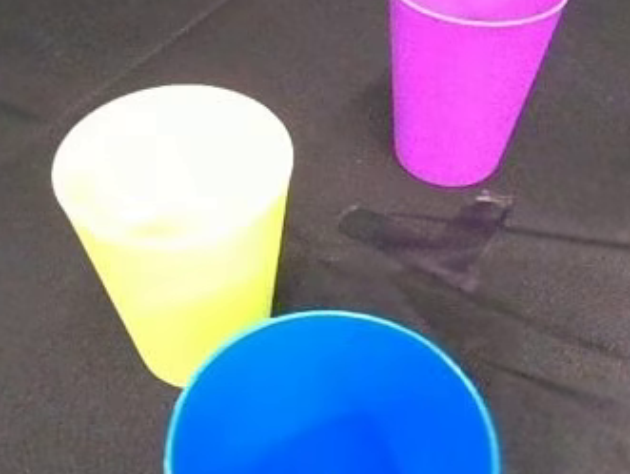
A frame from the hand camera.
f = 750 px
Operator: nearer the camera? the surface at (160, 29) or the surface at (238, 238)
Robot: The surface at (238, 238)
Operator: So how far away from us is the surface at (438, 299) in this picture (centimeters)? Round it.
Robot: 27 centimetres
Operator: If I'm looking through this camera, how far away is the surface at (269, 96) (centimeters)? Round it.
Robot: 35 centimetres
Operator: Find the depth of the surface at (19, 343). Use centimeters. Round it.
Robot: 26 centimetres
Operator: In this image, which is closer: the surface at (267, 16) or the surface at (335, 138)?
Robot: The surface at (335, 138)
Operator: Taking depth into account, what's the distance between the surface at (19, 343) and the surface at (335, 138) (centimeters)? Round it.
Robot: 16 centimetres
